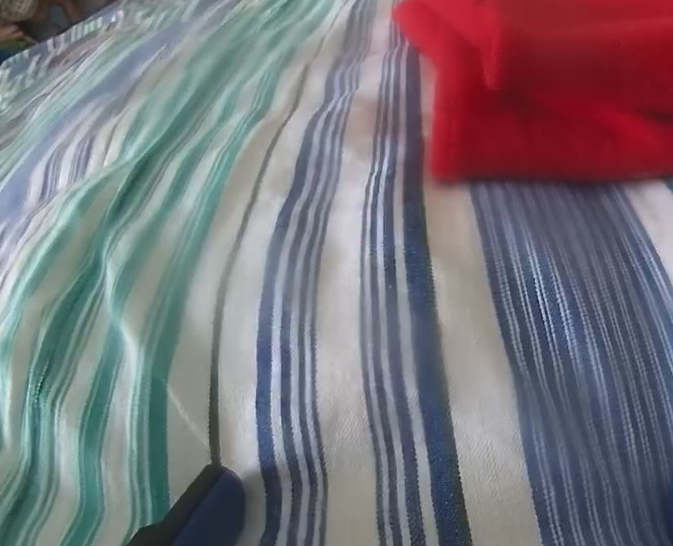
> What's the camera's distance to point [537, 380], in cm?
9.8 centimeters
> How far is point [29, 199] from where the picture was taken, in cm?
26.5 centimeters
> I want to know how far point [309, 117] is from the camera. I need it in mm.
216 millimeters
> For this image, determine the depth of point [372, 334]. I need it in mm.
117 millimeters
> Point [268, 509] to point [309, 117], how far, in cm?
16.7 centimeters
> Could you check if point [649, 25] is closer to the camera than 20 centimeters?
yep
